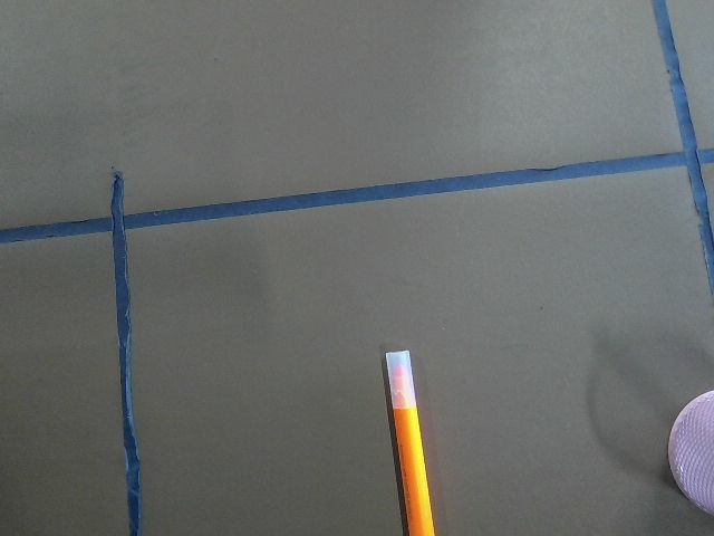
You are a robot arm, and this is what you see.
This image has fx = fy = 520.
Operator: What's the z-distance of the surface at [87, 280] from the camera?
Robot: 35.7 centimetres
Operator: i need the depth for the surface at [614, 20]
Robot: 37.3 centimetres
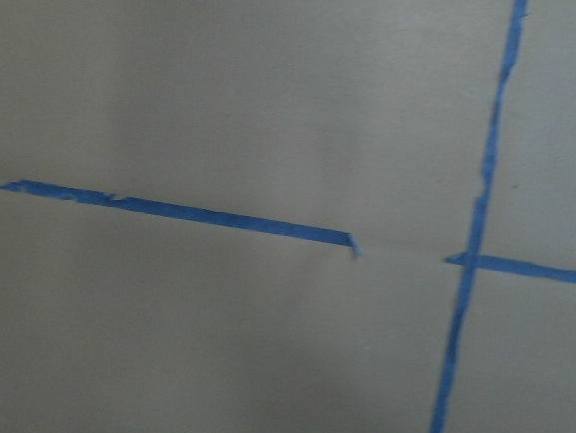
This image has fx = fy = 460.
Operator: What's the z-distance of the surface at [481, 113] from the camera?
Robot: 34.3 centimetres
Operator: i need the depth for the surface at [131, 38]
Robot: 33.9 centimetres
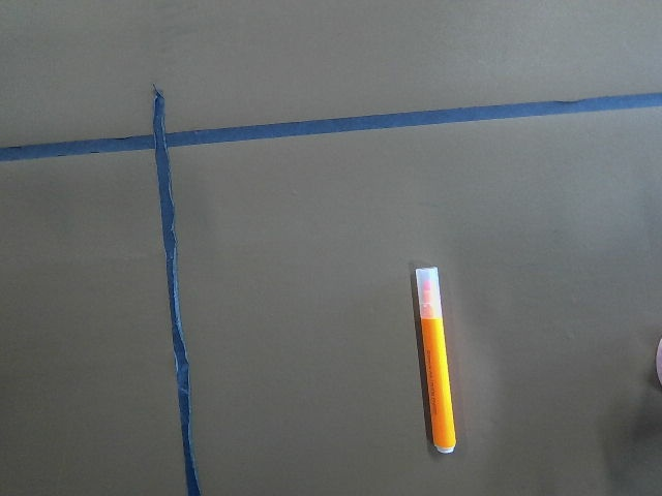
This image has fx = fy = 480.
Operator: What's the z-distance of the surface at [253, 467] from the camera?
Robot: 35.0 centimetres
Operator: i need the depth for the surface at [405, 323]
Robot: 35.4 centimetres
